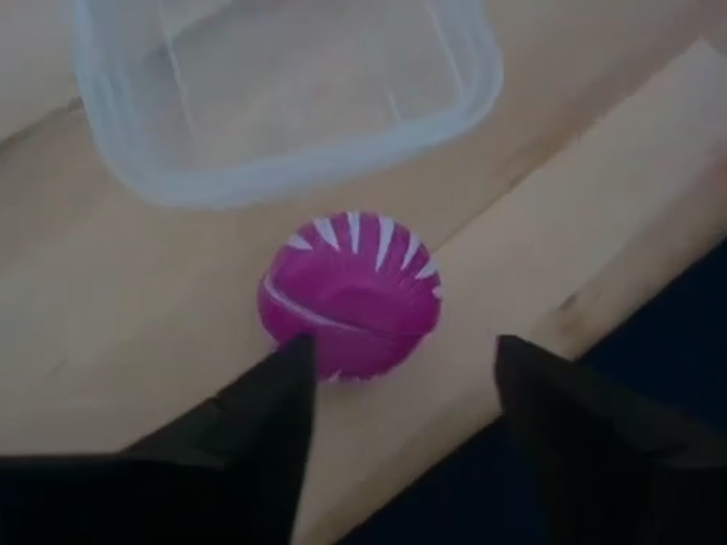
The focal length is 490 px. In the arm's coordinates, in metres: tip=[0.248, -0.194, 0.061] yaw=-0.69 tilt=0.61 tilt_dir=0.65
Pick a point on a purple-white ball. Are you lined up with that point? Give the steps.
Purple-white ball: at (347, 295)
Going straight down, the gripper lands at: (376, 371)
Offset right in the picture ≈ -0.009 m
Offset up in the picture ≈ 0.021 m
Picture right, in the arm's axes = (cos(yaw), sin(yaw)) = (cos(-0.69), sin(-0.69)) = (0.771, -0.637)
Picture up, in the arm's axes = (-sin(yaw), cos(yaw)) = (0.637, 0.771)
Move = offset right · picture right + offset up · picture up = -0.009 · (0.771, -0.637) + 0.021 · (0.637, 0.771) = (0.006, 0.022) m
Target = tip + move = (0.248, -0.194) + (0.006, 0.022) = (0.254, -0.172) m
Length of the move = √(0.006² + 0.022²) = 0.023 m
Lined up (within 0.02 m)? 0.023 ≥ 0.02, so no
